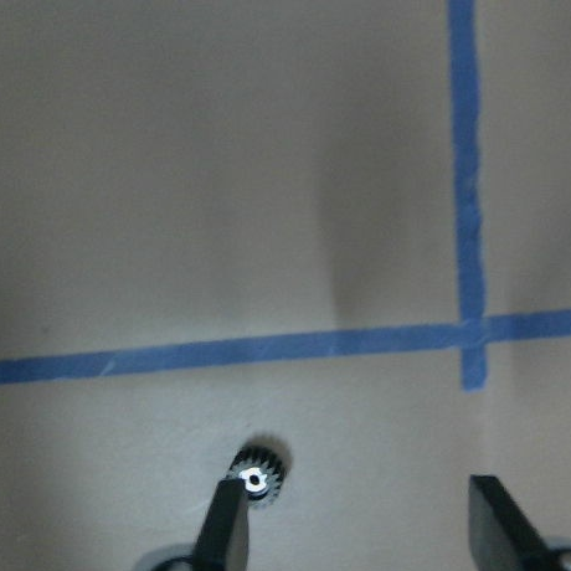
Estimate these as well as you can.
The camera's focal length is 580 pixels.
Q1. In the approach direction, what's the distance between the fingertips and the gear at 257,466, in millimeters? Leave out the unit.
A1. 70

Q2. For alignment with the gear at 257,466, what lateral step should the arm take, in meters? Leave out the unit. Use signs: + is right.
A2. -0.035

